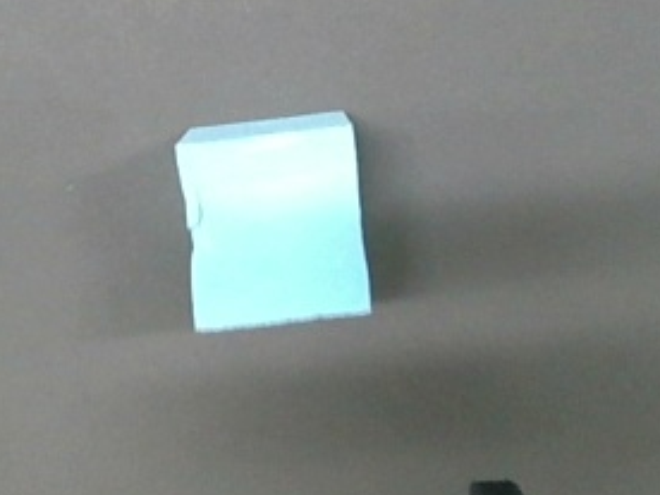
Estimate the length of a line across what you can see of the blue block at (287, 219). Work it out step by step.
Actual size ≈ 5.3 cm
Edges: (190, 230), (361, 212)
Size in the image = sqrt((361 - 190)^2 + (230 - 212)^2) = 172 px
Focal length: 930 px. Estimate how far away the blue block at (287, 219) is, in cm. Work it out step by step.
Depth = focal length * actual size / size in the image = 930 * 5.3 / 172 = 28.7 cm
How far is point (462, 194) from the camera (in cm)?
35.2
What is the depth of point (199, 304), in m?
0.29
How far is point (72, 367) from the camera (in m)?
0.37
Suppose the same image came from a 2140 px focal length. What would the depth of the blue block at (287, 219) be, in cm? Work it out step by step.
Depth = focal length * actual size / size in the image = 2140 * 5.3 / 172 = 65.9 cm
